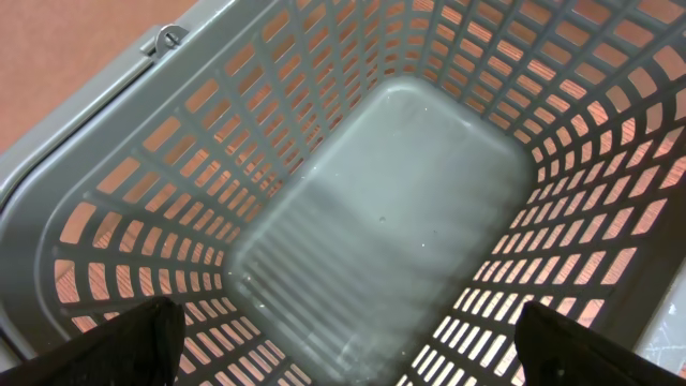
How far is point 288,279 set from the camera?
362 millimetres

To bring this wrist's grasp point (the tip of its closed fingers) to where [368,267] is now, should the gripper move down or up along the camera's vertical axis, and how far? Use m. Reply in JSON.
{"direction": "down", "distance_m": 0.043}

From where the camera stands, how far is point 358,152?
0.396 meters

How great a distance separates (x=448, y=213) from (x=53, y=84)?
47.5cm

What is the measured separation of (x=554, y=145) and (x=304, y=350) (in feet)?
1.051

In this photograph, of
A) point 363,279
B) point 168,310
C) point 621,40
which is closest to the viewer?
point 168,310

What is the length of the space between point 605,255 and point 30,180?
29.6 centimetres

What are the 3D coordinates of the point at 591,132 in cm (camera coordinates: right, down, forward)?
(21.4, -5.3, 29.9)

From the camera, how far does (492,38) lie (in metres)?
0.300

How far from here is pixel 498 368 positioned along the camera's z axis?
21.6cm

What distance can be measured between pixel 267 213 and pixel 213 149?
142mm

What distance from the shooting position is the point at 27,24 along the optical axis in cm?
42.2

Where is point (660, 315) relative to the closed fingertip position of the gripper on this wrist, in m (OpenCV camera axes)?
(0.130, 0.016, 0.046)

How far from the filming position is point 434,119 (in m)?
0.404

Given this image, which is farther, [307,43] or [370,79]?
[370,79]

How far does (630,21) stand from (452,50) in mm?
143

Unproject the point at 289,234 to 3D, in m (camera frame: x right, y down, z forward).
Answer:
(-0.059, 0.043, 0.374)

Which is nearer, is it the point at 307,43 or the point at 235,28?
the point at 235,28

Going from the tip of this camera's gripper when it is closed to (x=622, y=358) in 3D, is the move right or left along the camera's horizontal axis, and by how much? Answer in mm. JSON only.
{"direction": "right", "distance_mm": 52}

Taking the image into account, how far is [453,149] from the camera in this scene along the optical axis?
0.394 m

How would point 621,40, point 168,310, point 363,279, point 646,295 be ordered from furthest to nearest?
1. point 363,279
2. point 621,40
3. point 646,295
4. point 168,310

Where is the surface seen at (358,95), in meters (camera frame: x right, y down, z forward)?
(0.015, -0.108, 0.385)

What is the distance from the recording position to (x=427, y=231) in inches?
14.63

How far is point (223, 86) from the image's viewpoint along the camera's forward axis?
0.212 m

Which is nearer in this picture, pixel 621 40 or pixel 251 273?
pixel 621 40

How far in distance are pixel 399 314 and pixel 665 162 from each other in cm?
24.3

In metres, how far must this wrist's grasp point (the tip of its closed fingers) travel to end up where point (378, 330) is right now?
0.274
